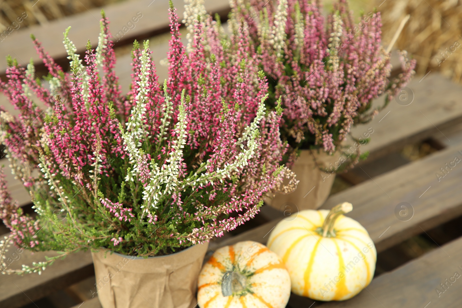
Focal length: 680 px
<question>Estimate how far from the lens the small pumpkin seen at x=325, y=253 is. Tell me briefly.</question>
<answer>24.1 in or so.</answer>
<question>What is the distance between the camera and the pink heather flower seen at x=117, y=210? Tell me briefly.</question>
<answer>Depth: 20.1 in.</answer>
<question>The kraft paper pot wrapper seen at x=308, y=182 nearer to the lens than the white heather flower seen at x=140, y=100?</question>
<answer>No.</answer>
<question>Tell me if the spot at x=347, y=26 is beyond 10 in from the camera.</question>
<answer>Yes.</answer>
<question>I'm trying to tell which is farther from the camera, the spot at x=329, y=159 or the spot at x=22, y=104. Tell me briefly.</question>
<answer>The spot at x=329, y=159 is deeper.</answer>
